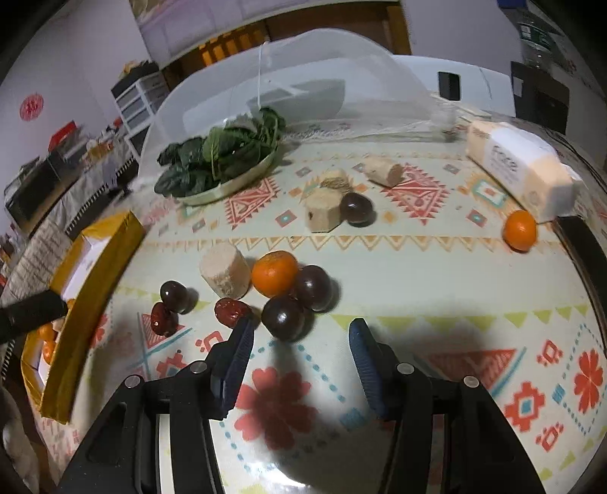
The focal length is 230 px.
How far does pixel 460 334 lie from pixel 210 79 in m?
0.597

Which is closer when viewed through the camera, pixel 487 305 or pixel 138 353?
pixel 487 305

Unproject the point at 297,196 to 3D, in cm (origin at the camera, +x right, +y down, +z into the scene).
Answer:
(-0.3, -7.1, 24.2)

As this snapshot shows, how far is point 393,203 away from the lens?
0.655 ft

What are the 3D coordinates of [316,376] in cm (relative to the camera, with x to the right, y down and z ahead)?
(1.0, 6.6, 12.5)

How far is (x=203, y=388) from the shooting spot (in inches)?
2.63

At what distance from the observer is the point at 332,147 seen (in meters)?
0.304

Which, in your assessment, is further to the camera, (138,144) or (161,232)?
(138,144)

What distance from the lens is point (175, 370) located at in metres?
0.145

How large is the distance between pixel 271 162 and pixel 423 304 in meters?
0.259

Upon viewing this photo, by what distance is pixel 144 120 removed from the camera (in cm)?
104.8

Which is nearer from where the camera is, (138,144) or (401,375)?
(401,375)

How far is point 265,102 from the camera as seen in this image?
11.55 inches

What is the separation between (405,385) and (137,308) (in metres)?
0.243

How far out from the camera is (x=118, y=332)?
0.600 feet

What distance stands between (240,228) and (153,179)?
0.380m

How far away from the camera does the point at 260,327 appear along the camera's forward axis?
154 millimetres

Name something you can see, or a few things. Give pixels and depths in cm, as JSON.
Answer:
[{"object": "red dates", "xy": [231, 311], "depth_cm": 14.8}, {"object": "tangerine", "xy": [274, 274], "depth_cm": 14.7}, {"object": "table", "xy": [417, 266], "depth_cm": 15.3}]
